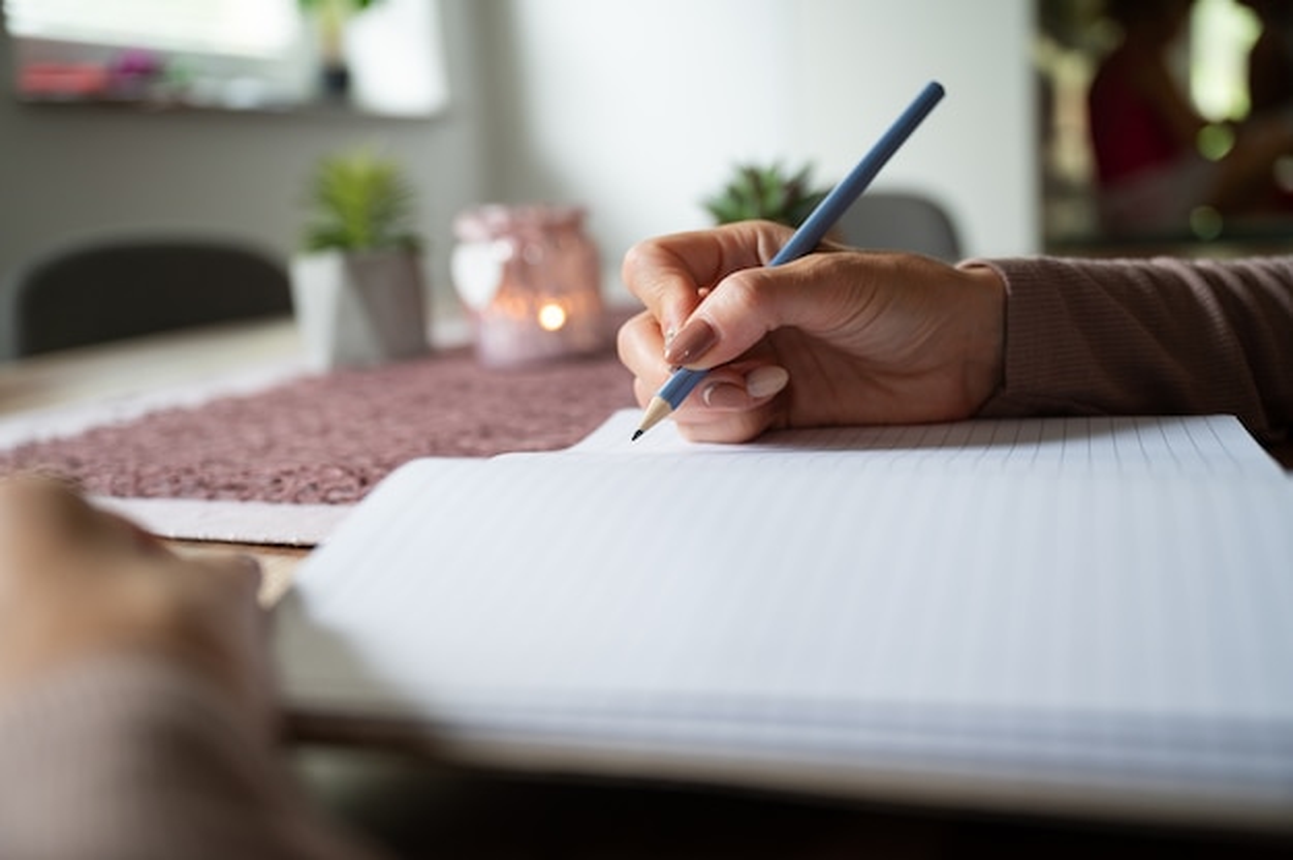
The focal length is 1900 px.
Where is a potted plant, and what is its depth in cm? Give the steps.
Pixel: (360, 265)
Edge pixels: (358, 149), (362, 364)
Size in the image = sqrt((362 - 358)^2 + (364 - 149)^2) = 215 px
True size ≈ 11.9 cm
Depth = focal length * true size / size in the image = 1900 * 11.9 / 215 = 105.2 cm
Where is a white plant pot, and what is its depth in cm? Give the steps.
Pixel: (360, 306)
Edge pixels: (292, 298), (426, 315)
Size in the image = sqrt((426 - 292)^2 + (315 - 298)^2) = 135 px
True size ≈ 7.4 cm
Depth = focal length * true size / size in the image = 1900 * 7.4 / 135 = 104.1 cm
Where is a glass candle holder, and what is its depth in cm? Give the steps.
Pixel: (529, 284)
Edge pixels: (488, 207), (569, 356)
Size in the image = sqrt((569 - 488)^2 + (356 - 207)^2) = 170 px
True size ≈ 9.1 cm
Depth = focal length * true size / size in the image = 1900 * 9.1 / 170 = 101.7 cm
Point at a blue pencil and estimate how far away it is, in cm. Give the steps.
Pixel: (810, 234)
Edge pixels: (633, 437), (938, 85)
Size in the image = sqrt((938 - 633)^2 + (437 - 85)^2) = 466 px
True size ≈ 16.8 cm
Depth = focal length * true size / size in the image = 1900 * 16.8 / 466 = 68.5 cm
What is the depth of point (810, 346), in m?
0.696
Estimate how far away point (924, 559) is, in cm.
51.4
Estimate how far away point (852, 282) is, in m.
0.653
